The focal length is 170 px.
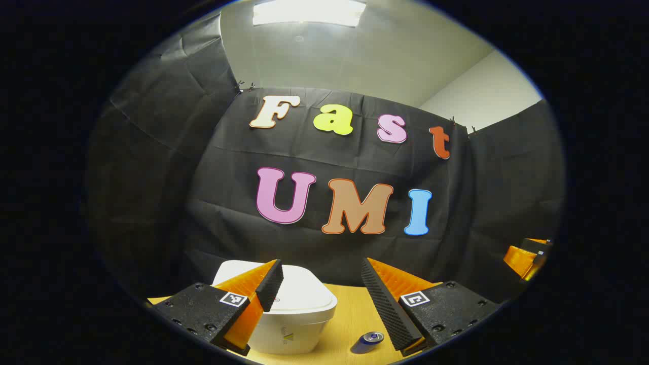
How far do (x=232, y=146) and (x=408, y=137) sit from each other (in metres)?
0.98

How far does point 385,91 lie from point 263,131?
203.0 centimetres

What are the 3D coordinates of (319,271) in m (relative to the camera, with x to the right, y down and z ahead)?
(-0.025, 0.499, 0.697)

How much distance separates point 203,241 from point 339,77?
8.210 feet

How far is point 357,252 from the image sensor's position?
0.71m

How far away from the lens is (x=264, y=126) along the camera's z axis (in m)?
0.79

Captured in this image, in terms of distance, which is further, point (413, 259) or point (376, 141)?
point (376, 141)

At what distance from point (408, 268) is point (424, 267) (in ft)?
0.27

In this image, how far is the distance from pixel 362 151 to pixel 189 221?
1.08 meters

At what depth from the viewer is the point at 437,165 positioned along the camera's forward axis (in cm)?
75.3

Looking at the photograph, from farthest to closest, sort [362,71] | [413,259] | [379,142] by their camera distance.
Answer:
[362,71]
[379,142]
[413,259]

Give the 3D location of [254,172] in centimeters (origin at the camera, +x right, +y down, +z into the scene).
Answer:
(-34.5, -6.3, 73.1)

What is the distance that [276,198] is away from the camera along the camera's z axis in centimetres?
71.8

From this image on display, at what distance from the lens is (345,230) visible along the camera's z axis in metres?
0.71

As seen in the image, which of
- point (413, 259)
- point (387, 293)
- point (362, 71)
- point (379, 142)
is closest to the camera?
point (387, 293)

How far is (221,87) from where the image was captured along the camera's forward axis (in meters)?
0.62

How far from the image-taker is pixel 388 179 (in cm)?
73.8

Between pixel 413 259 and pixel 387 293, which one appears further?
pixel 413 259

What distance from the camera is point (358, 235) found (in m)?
0.71

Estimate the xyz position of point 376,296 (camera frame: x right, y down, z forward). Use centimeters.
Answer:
(4.0, 9.8, 8.9)

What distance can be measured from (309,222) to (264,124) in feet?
2.09

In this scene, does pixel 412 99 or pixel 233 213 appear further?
pixel 412 99

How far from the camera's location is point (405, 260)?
0.62 meters
